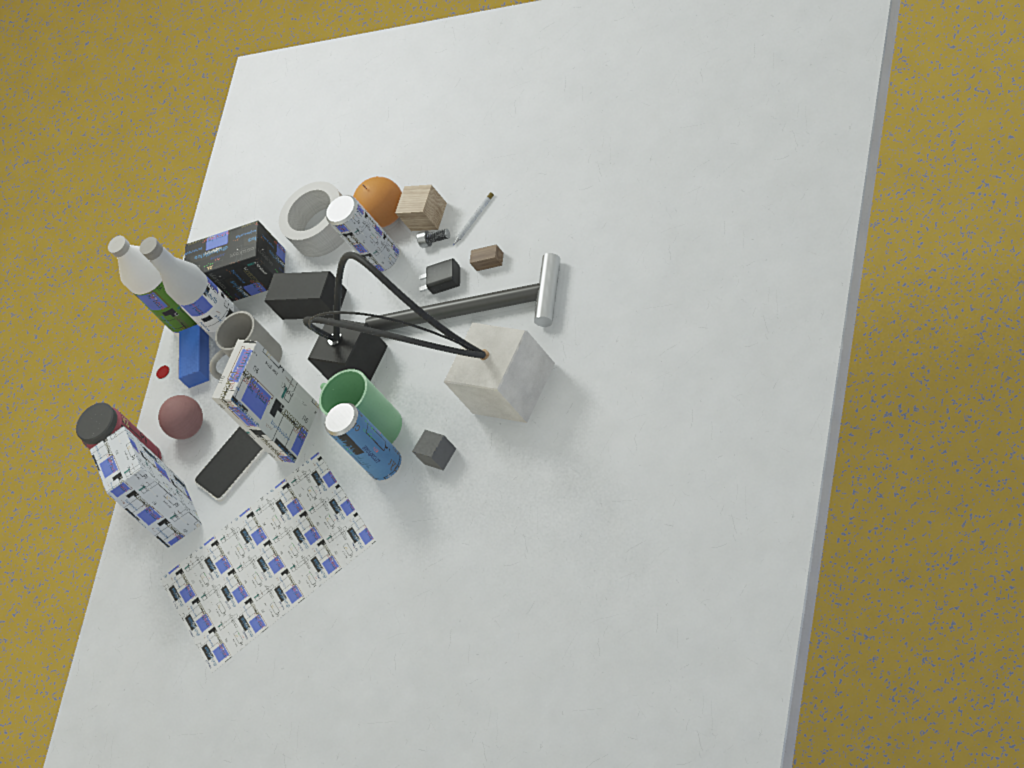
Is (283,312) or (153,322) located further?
(153,322)

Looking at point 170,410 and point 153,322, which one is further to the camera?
point 153,322

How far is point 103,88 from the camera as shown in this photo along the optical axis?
6555mm

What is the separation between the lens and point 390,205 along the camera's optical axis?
182.21 inches

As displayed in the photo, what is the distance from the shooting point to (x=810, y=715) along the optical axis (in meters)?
4.88

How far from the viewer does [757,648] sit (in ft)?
12.94

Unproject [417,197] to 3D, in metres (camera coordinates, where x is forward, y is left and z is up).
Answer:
(4.607, 0.140, 0.277)

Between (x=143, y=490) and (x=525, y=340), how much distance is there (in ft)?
1.97

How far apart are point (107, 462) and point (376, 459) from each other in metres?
0.40

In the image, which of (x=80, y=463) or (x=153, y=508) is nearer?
(x=153, y=508)

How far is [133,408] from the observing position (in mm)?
5986

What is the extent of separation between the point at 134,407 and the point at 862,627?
170.2cm

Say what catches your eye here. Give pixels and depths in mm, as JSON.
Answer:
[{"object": "pen", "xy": [474, 217], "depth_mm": 4589}, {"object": "block", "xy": [193, 356], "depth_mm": 4680}]

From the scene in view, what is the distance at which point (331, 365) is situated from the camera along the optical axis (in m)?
4.49

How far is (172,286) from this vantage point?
459.3cm

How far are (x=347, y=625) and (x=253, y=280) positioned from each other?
66.3 centimetres

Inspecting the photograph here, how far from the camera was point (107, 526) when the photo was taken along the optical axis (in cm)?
584.7

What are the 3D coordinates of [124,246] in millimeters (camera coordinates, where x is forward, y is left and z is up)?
(4614, 576, 204)
